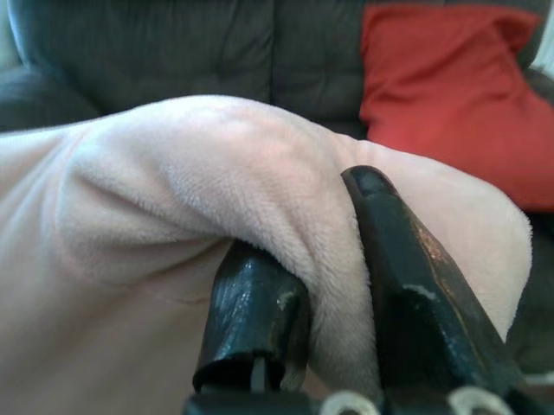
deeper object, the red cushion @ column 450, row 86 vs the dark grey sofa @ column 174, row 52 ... The dark grey sofa
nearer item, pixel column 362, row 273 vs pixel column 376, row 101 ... Pixel column 362, row 273
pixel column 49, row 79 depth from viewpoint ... 0.895 m
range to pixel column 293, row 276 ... 0.056 m
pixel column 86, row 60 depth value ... 0.888 m
